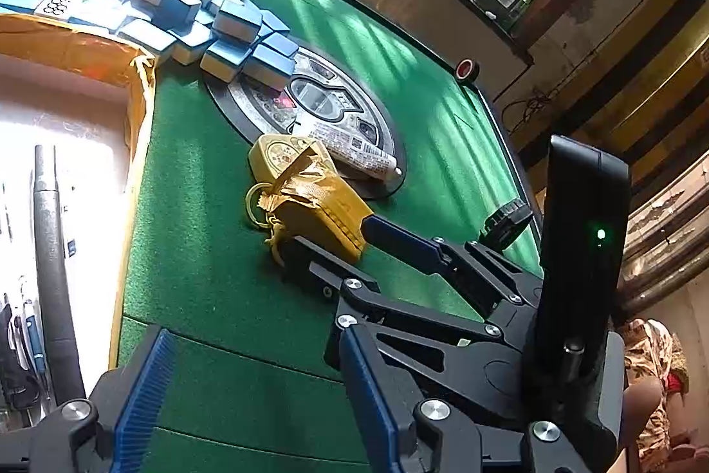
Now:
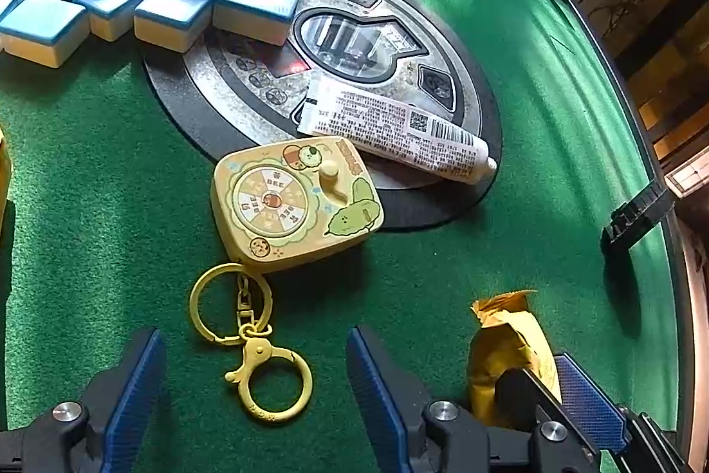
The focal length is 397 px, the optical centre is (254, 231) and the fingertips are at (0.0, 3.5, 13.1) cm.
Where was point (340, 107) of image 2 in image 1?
[314, 128]
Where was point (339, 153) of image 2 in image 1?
[317, 146]
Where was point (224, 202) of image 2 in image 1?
[264, 154]
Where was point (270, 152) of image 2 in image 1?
[284, 138]
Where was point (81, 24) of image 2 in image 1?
[171, 48]
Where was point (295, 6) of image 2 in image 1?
[292, 70]
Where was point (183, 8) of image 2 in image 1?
[233, 56]
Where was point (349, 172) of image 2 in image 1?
[322, 156]
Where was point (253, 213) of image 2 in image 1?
[277, 162]
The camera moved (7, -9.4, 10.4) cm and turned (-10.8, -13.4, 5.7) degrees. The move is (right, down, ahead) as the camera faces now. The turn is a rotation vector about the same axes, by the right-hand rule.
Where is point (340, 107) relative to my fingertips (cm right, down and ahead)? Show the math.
Match in image 1: (314, 128)
Lens distortion: small
Corrected for the turn = (314, 128) rotated by (10.8, 13.4, -5.7) degrees = (407, 21)
Shift in y = 21 - 107 = -86 px
Pixels from centre = 21 - 231 = -210 px
Depth = (focal length * move down - pixels from centre * move ahead) / shift = (397 * (-9.4) - (-210) * 10.4) / (-86) = (-3731.8 - (-2184)) / (-86) = -1547.8 / (-86) = 18.0 cm
Right of the camera ~ 4.1 cm
Down from the camera ~ -5.9 cm
Offset = (right, down, depth) - fingertips = (4.1, -5.9, 18.0) - (0.0, 3.5, 13.1) = (4.1, -9.4, 4.9) cm
Would closing now pinch that exact spot? no
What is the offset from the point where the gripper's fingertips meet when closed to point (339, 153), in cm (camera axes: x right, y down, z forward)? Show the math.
Match in image 1: (317, 146)
Lens distortion: small
Corrected for the turn = (317, 146) rotated by (10.8, 13.4, -5.7) degrees = (411, 42)
Shift in y = 42 - 153 = -111 px
Pixels from centre = 42 - 231 = -189 px
Depth = (focal length * move down - pixels from centre * move ahead) / shift = (397 * (-9.4) - (-189) * 10.4) / (-111) = (-3731.8 - (-1965.6)) / (-111) = -1766.2 / (-111) = 15.9 cm
Right of the camera = (x - centre x) * depth / focal length = (339 - 254) * 15.9 / 397 = 3.4 cm
Down from the camera = (y - centre y) * depth / focal length = (153 - 231) * 15.9 / 397 = -3.1 cm
Offset = (right, down, depth) - fingertips = (3.4, -3.1, 15.9) - (0.0, 3.5, 13.1) = (3.4, -6.6, 2.8) cm
Would closing now pinch that exact spot? no
